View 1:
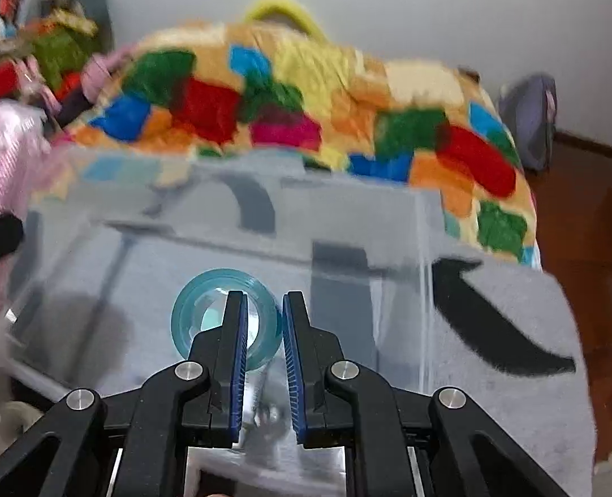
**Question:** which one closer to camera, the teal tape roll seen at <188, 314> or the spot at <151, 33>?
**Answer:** The teal tape roll seen at <188, 314>.

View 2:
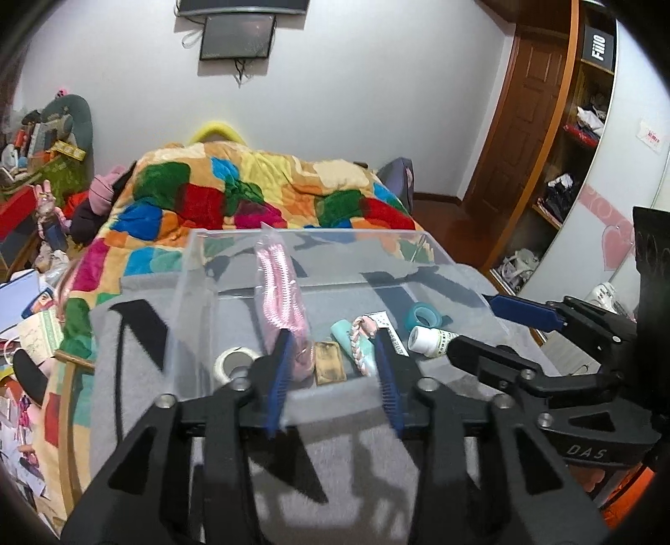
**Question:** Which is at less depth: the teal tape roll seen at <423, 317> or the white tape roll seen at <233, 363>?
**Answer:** The white tape roll.

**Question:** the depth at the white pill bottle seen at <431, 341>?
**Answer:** Roughly 0.225 m.

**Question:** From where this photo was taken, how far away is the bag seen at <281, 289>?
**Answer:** Roughly 0.185 m.

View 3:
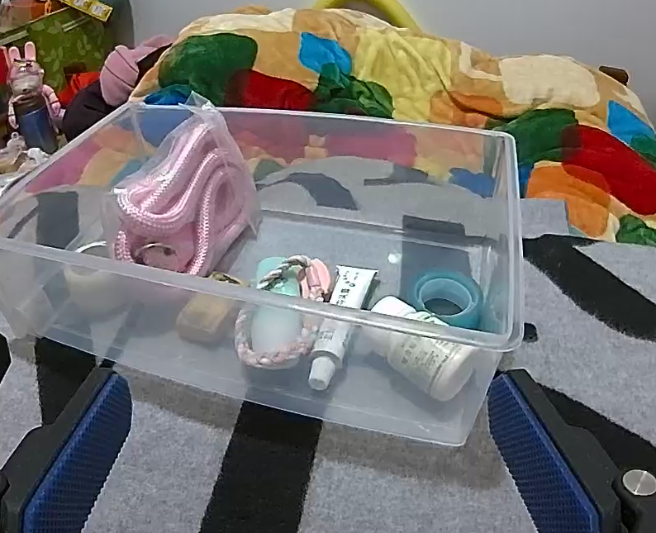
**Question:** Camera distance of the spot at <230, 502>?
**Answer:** Roughly 0.186 m.

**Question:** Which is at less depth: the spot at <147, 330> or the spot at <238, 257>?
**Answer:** The spot at <147, 330>.

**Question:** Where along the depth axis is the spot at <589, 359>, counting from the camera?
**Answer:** Roughly 0.232 m.

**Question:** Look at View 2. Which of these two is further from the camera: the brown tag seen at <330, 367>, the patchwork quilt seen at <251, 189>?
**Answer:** The patchwork quilt.

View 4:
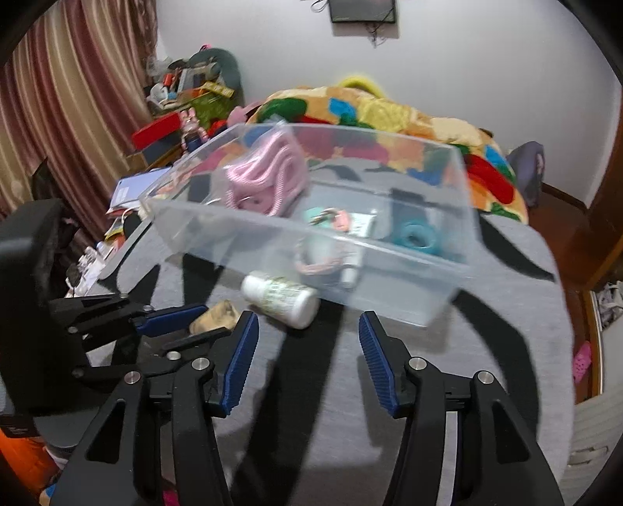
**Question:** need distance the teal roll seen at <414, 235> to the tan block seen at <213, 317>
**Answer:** Roughly 0.177 m.

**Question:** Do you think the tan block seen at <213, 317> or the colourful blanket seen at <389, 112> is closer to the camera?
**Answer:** The tan block.

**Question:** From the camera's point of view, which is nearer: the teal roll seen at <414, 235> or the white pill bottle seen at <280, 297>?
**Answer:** The white pill bottle.

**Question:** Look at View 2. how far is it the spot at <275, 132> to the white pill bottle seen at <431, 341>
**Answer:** Roughly 1.613 m.

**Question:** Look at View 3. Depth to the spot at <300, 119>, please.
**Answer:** Roughly 0.295 m.

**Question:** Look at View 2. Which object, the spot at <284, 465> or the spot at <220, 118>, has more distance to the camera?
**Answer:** The spot at <220, 118>.

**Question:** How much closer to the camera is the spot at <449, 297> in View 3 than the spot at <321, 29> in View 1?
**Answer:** 1.113 m.

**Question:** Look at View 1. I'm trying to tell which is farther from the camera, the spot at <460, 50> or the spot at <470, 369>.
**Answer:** The spot at <460, 50>.

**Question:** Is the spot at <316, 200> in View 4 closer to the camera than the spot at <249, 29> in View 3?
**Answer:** Yes.

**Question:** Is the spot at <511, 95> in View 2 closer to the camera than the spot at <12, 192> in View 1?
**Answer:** No.

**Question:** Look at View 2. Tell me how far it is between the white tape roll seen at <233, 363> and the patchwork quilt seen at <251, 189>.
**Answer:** Roughly 0.637 m.

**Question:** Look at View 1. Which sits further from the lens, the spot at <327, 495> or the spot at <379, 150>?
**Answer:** The spot at <379, 150>.

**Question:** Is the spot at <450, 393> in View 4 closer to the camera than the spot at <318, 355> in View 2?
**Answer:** Yes.

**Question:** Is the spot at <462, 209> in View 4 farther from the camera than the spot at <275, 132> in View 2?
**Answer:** No.

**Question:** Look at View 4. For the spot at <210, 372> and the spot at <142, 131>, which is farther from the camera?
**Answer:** The spot at <142, 131>.

